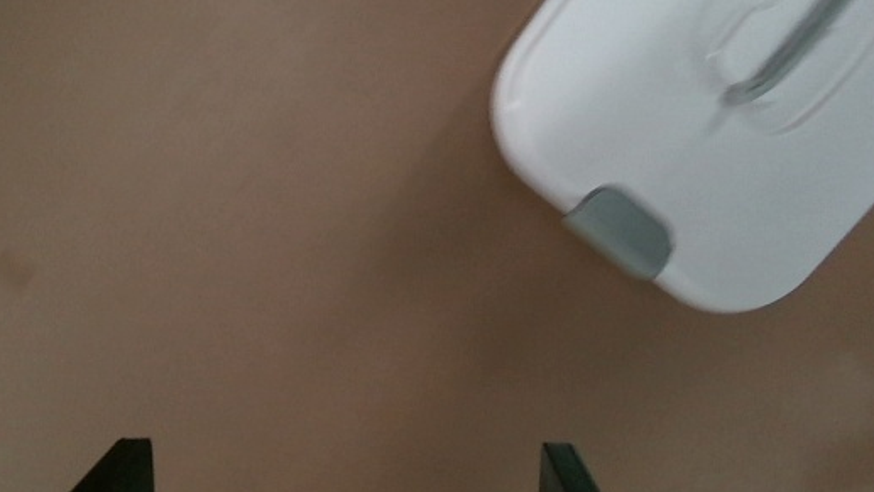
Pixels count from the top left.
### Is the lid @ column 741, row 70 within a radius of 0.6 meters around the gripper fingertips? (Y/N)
Y

